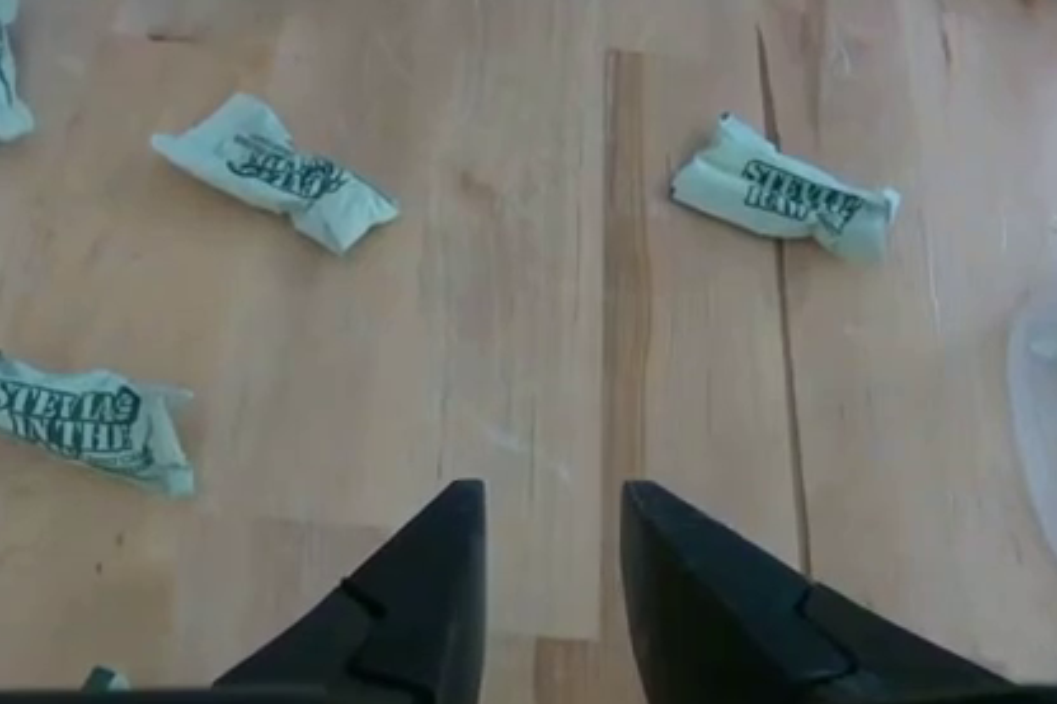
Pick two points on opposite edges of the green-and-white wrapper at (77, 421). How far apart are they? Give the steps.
Real size ≈ 1.8 cm
Edge pixels: (64, 458), (95, 372)
Apparent size = √((95 − 64)² + (458 − 372)²) = 91 px
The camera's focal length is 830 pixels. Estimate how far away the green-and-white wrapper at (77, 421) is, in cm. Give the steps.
Depth = focal length × real size / apparent size = 830 × 1.8 / 91 = 16.4 cm
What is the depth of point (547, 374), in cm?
18.9
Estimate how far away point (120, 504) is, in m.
0.170
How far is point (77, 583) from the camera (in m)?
0.164
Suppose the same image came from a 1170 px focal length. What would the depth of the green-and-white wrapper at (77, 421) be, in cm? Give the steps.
Depth = focal length × real size / apparent size = 1170 × 1.8 / 91 = 23.1 cm
